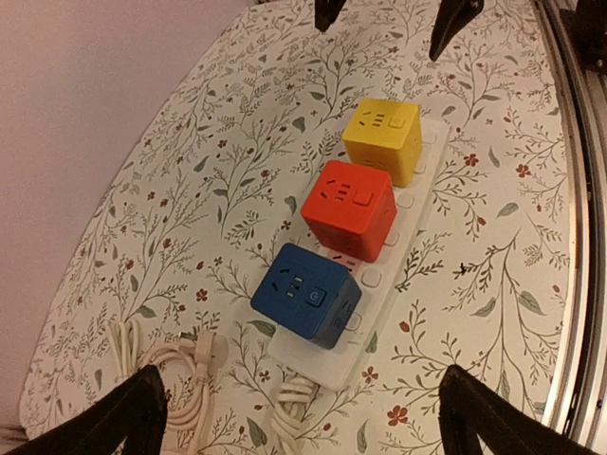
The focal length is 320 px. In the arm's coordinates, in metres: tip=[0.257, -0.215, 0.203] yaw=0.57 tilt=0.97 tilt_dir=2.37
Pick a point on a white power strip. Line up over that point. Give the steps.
White power strip: pixel (327, 367)
Where the gripper would land: (371, 384)
Offset right in the image ~ -0.034 m
Offset up in the image ~ 0.017 m
Image right, in the arm's axes = (cos(yaw), sin(yaw)) = (cos(0.57), sin(0.57)) = (0.842, 0.540)
Image up, in the arm's axes = (-sin(yaw), cos(yaw)) = (-0.540, 0.842)
Move = offset right * image right + offset up * image up = -0.034 * (0.842, 0.540) + 0.017 * (-0.540, 0.842) = (-0.038, -0.004) m
Target = tip + move = (0.257, -0.215) + (-0.038, -0.004) = (0.219, -0.219) m
Length of the move = sqrt((-0.038)**2 + (-0.004)**2) = 0.038 m
Lined up to begin with (within 0.02 m)? 0.038 >= 0.02, so no
